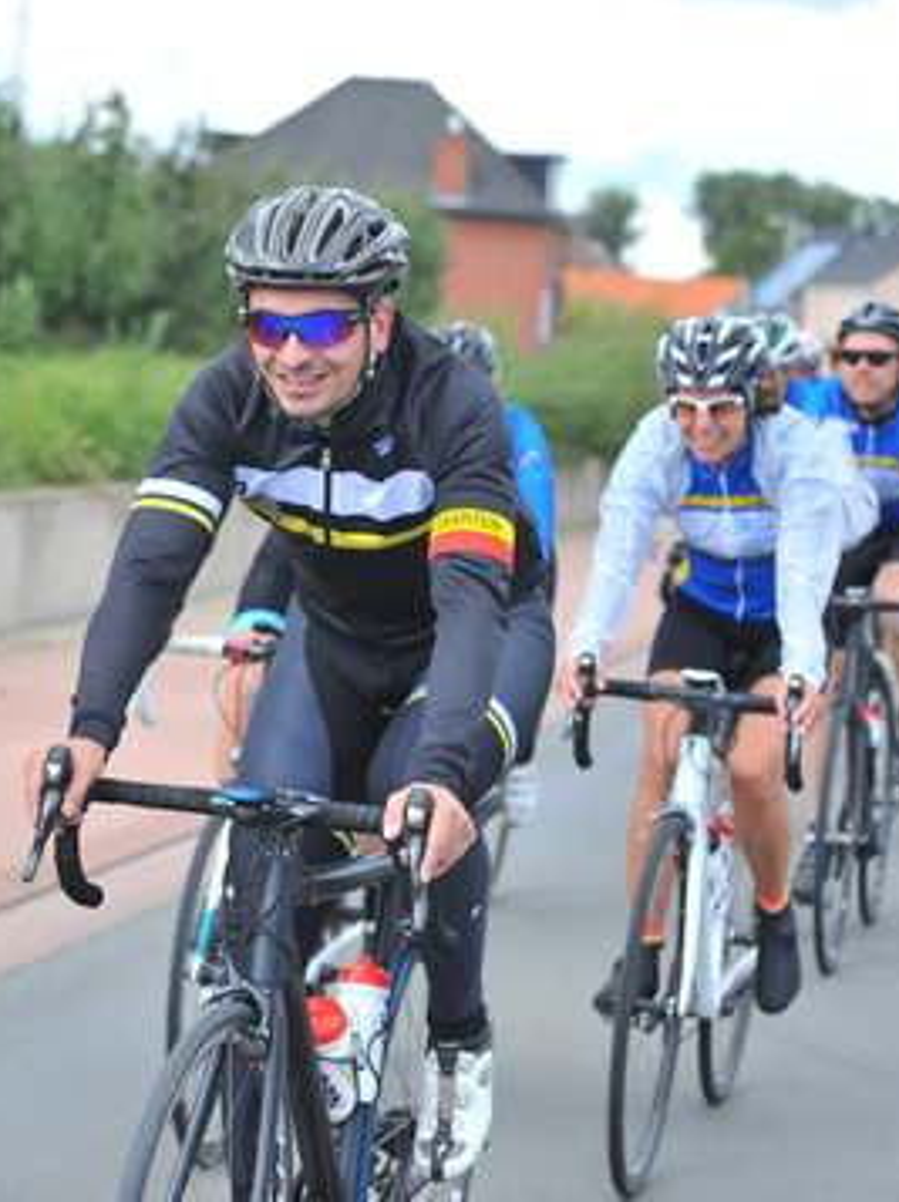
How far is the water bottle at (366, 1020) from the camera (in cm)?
373.0
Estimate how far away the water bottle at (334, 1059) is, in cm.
362.7
